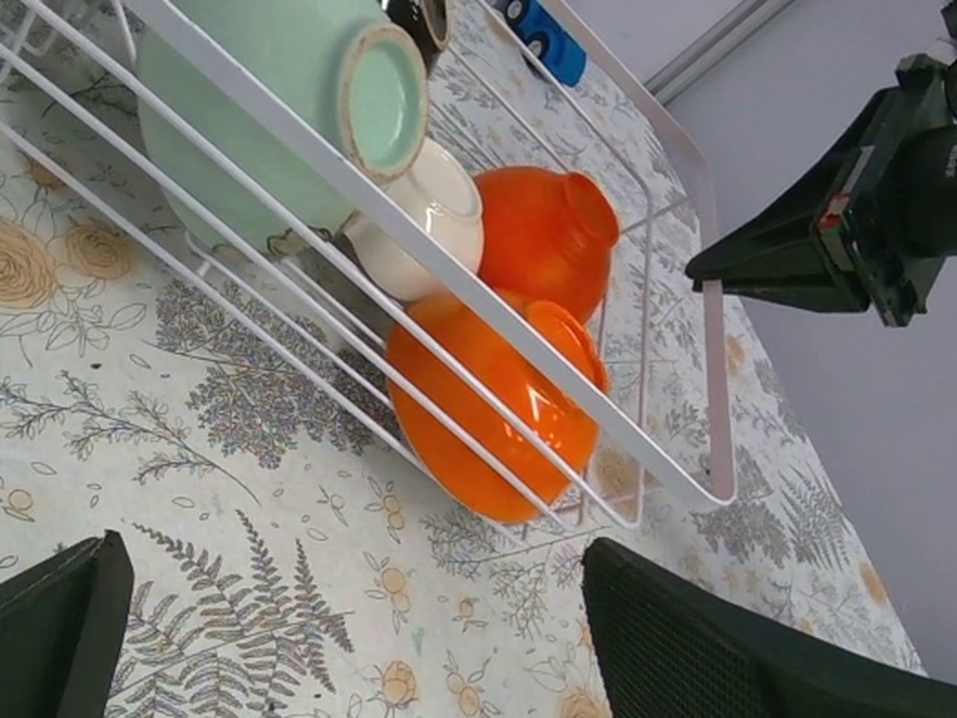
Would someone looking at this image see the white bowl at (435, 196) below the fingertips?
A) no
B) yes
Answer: A
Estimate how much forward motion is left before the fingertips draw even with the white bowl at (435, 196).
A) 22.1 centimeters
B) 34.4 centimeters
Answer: A
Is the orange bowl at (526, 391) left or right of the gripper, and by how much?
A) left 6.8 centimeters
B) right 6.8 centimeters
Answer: B
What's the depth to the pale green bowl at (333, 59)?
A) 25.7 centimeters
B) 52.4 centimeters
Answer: A
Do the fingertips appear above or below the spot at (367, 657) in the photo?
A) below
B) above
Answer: B
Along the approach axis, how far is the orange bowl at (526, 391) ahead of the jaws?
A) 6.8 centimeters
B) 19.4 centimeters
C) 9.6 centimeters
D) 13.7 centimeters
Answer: D
